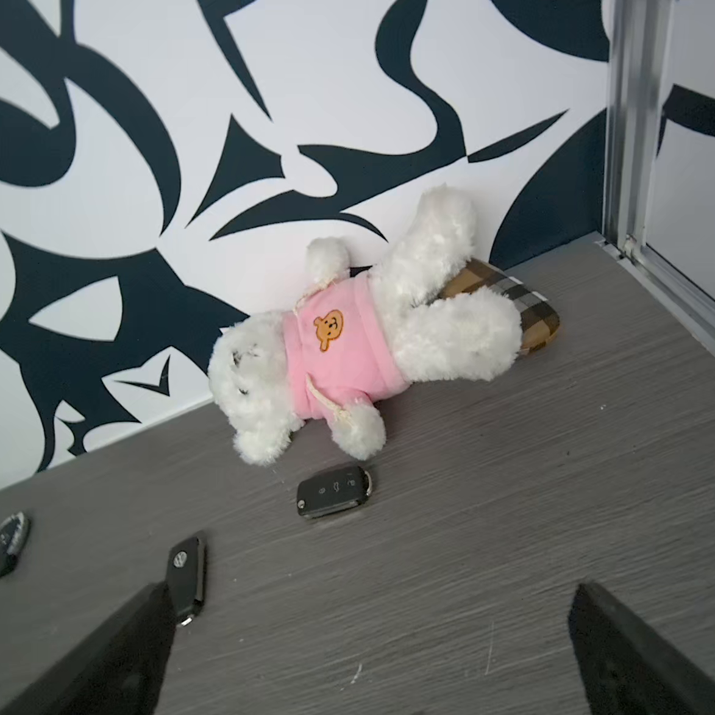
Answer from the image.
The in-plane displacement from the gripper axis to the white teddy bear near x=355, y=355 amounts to 3.0 centimetres to the left and 7.2 centimetres down.
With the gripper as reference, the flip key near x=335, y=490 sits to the left.
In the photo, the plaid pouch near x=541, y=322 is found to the right of the gripper.
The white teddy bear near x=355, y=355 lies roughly 29.4 centimetres from the fingertips.
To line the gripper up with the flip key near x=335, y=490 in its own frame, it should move 4.6 centimetres to the left and 16.9 centimetres down.
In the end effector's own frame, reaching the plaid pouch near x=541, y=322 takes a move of 14.6 centimetres to the right, 5.0 centimetres down and 30.4 centimetres forward.
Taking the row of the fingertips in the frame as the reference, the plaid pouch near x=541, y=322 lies above it.
